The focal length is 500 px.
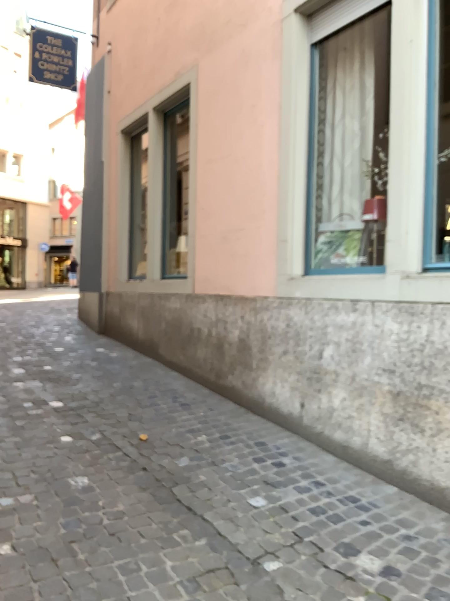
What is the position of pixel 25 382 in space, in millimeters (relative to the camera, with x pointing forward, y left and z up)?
(4469, 1772, -742)

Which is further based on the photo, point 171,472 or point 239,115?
point 239,115

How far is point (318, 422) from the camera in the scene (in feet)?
11.5

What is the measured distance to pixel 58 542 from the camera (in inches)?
86.1

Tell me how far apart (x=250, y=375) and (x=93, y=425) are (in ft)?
4.36

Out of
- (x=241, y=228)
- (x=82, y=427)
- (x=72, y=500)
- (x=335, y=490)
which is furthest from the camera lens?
(x=241, y=228)

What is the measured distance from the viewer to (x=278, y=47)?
3.96 m

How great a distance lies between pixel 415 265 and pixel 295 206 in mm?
1226

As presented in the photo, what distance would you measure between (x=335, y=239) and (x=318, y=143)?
772mm

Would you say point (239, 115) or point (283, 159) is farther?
point (239, 115)

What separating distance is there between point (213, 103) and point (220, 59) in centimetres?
40

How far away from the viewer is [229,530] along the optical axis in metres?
2.40

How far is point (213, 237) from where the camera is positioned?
484 cm

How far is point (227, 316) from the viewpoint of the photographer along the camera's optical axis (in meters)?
4.54

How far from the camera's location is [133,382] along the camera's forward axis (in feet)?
15.6

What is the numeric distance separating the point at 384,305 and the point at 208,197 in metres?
2.38

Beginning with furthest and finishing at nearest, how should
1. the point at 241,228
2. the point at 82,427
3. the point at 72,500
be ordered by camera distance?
the point at 241,228
the point at 82,427
the point at 72,500

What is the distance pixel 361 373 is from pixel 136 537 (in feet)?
5.50

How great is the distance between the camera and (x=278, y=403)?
3.88 meters

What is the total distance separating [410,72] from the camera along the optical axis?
299 centimetres

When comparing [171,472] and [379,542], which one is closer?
[379,542]

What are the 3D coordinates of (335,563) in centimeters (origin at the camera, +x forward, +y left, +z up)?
(219, -47, -115)

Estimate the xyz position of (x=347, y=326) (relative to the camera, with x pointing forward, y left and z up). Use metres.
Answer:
(3.31, -0.79, -0.18)
